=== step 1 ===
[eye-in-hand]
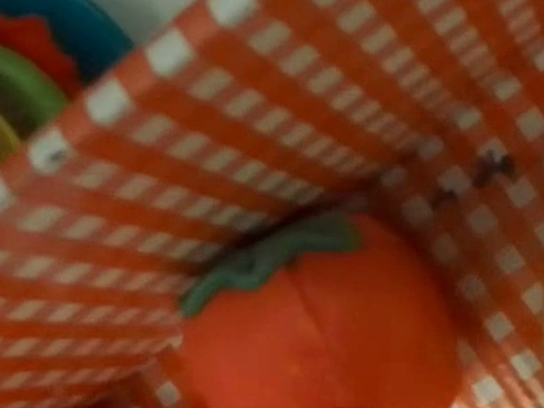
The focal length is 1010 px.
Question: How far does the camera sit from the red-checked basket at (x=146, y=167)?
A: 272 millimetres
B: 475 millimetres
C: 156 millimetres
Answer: C

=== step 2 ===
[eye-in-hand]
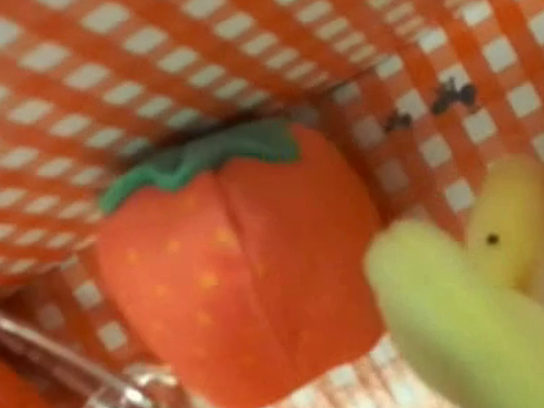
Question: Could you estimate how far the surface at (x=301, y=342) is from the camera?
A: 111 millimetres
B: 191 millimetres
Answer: B

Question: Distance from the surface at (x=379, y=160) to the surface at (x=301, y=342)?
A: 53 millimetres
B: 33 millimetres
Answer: A

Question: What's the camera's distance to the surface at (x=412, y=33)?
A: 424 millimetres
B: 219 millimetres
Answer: B

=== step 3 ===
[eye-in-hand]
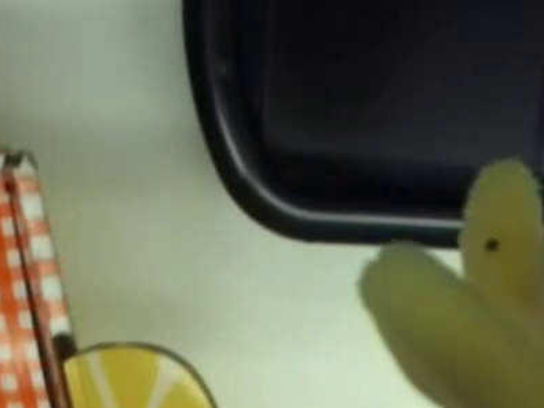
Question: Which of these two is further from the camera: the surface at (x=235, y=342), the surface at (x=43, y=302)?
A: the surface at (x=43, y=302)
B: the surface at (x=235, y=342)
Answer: B

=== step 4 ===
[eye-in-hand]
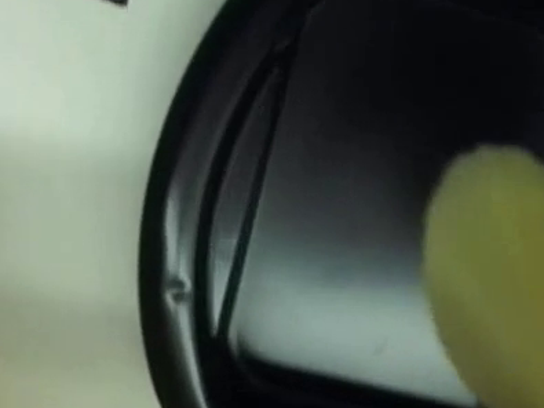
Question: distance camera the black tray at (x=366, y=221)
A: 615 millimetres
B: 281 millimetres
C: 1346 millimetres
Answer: B

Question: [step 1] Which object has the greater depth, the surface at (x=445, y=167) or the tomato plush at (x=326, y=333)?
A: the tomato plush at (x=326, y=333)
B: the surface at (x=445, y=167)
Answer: B

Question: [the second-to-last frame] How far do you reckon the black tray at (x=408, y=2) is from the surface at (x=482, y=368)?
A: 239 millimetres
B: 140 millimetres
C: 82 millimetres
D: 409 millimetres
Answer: A

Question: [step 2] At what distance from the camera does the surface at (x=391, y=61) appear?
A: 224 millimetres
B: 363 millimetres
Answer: A

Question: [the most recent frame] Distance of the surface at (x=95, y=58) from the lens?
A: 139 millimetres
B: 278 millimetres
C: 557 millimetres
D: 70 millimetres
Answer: B

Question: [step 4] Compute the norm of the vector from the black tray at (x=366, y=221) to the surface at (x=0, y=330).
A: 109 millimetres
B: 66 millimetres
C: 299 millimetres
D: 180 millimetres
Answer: A

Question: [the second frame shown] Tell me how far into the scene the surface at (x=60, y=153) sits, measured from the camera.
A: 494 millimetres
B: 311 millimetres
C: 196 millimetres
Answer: C

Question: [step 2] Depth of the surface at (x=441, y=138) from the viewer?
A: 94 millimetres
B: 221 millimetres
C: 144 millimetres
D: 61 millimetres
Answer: B

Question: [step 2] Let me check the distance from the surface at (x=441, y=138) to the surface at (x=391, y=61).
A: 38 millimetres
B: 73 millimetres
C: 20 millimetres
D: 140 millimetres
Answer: C

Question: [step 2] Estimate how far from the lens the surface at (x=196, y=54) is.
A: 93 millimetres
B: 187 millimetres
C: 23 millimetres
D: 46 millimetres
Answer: B

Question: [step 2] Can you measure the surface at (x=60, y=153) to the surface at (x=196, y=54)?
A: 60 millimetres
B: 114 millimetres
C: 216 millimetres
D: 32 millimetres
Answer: D

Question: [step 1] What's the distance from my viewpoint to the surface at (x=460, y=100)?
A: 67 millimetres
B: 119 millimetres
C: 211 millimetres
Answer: C

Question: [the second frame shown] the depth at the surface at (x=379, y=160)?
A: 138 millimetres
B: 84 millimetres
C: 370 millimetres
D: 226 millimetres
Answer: D

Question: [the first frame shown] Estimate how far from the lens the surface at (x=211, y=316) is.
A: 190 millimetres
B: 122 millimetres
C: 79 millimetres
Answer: A

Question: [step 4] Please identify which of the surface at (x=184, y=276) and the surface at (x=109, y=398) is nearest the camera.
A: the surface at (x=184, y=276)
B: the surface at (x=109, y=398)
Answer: A

